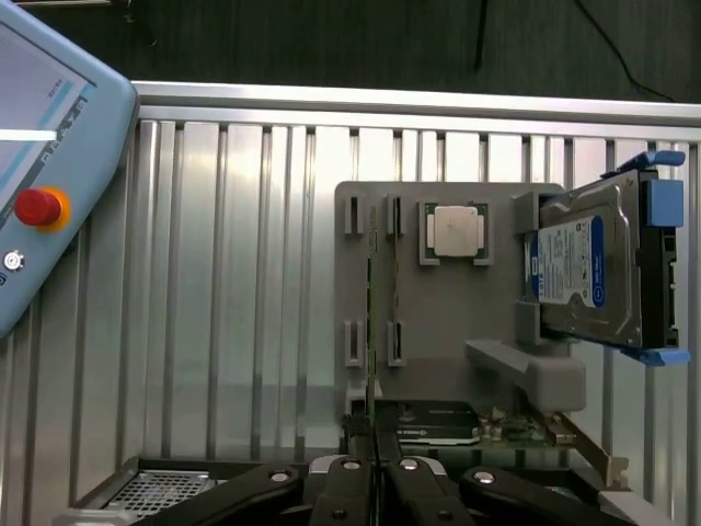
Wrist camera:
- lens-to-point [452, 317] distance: 38.2 centimetres
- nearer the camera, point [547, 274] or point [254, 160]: point [547, 274]
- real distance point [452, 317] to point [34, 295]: 35.4 centimetres
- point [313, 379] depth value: 38.3 centimetres
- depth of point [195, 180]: 38.9 centimetres
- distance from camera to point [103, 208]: 38.6 centimetres
